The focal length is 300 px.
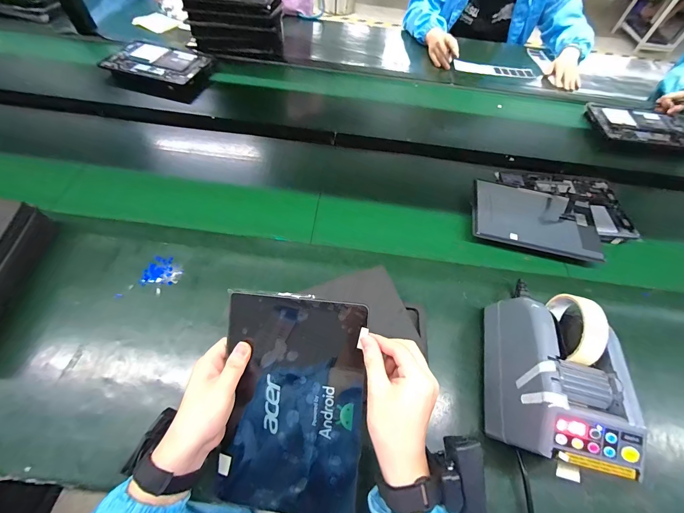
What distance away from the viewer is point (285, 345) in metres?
0.345

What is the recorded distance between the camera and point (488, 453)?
0.411 meters

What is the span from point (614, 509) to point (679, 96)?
1.110 m

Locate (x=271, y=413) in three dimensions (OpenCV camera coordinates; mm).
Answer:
(-83, 187, 352)

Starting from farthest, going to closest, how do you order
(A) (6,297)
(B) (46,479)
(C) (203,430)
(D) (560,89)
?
1. (D) (560,89)
2. (A) (6,297)
3. (B) (46,479)
4. (C) (203,430)

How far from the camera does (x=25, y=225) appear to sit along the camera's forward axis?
48.6 centimetres

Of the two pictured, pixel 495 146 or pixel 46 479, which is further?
pixel 495 146

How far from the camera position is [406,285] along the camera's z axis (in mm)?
531

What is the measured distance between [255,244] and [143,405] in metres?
0.290

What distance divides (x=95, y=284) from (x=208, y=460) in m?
0.353

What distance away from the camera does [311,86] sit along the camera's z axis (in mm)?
1064

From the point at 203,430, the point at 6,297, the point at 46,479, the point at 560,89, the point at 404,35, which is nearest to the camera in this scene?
the point at 203,430

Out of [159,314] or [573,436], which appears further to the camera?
[159,314]

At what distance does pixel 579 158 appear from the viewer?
891 millimetres

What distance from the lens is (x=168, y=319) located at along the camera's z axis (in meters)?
0.475

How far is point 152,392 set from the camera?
0.430 m

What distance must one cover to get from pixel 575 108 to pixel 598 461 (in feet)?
3.164

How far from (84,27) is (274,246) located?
0.947m

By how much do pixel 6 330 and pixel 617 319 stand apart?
0.988 meters

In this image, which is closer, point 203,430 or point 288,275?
point 203,430

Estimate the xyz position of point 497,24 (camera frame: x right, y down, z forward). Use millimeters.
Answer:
(618, -922, 1183)

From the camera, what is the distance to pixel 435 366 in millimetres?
476

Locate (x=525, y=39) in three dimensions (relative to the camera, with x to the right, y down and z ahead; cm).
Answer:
(73.0, -86.4, 118.4)
